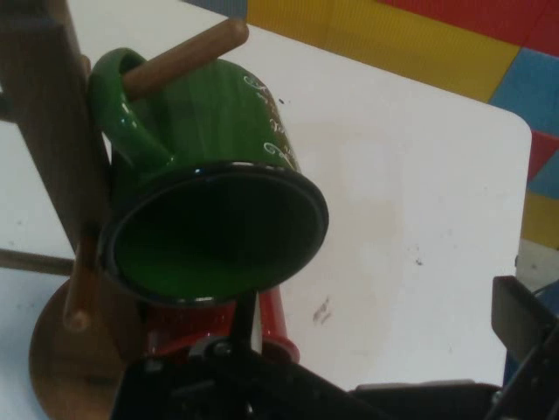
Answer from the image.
Figure out the depth difference between point (485, 380) and the closer red mug @ (188, 327)
1. 210 mm
2. 141 mm
3. 64 mm
4. 95 mm
2. 141 mm
Figure out the depth difference between point (463, 341) and the closer green mug @ (210, 130)
1. 428 mm
2. 246 mm
2. 246 mm
Figure out the depth difference between point (541, 285) and the closer point (221, 161)
1. 594 mm
2. 911 mm
2. 911 mm
Figure out the depth difference between point (360, 63) and the closer point (359, 329)
1. 114 mm
2. 173 mm
2. 173 mm
Depth estimate for point (123, 106), please.
1. 179 mm
2. 58 mm
3. 33 mm
4. 102 mm
1. 179 mm
What is the direct line distance between the red mug @ (188, 327) and the green mug @ (210, 130)?
1. 132 mm
2. 61 mm
3. 29 mm
4. 283 mm
1. 132 mm
